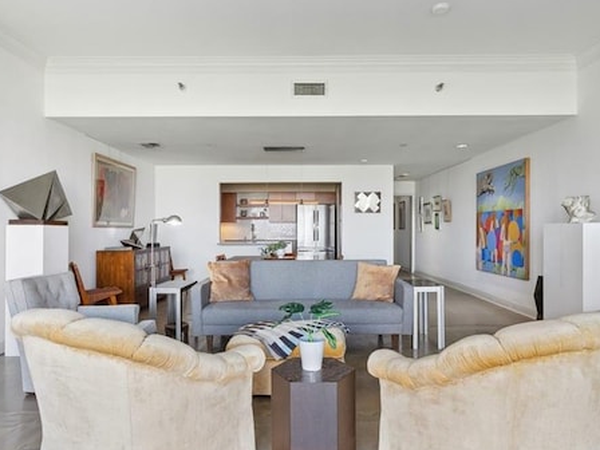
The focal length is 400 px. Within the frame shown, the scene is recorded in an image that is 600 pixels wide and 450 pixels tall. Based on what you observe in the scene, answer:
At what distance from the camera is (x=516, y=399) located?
1.40 meters

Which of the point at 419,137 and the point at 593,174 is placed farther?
the point at 419,137

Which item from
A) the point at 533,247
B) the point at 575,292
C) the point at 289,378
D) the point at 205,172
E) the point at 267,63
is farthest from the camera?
the point at 205,172

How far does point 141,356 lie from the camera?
4.72 feet

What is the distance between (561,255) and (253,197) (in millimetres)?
6008

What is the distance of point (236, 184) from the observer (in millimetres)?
8211

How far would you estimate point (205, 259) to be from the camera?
8.12 metres

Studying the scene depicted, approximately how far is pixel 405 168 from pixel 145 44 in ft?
18.5

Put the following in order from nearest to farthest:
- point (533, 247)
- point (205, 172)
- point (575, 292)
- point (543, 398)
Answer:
point (543, 398)
point (575, 292)
point (533, 247)
point (205, 172)

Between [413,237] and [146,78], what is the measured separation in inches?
311

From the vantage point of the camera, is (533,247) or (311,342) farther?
(533,247)

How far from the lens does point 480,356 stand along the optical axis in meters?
1.39

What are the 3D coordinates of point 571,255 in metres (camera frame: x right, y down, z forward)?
(2.56, 0.29, 3.79)

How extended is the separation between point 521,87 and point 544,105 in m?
0.32

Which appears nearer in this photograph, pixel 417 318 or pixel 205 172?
pixel 417 318

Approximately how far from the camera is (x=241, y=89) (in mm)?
4605

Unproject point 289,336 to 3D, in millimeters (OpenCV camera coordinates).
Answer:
(-73, 828, 2966)

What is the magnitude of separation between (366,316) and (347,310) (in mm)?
190

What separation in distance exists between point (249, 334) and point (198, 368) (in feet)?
4.88

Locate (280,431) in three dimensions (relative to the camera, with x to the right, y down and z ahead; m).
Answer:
(-0.09, 0.95, 1.83)

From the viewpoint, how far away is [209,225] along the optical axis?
809 cm

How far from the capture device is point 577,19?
3.62 m

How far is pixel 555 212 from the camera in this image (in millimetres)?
4956
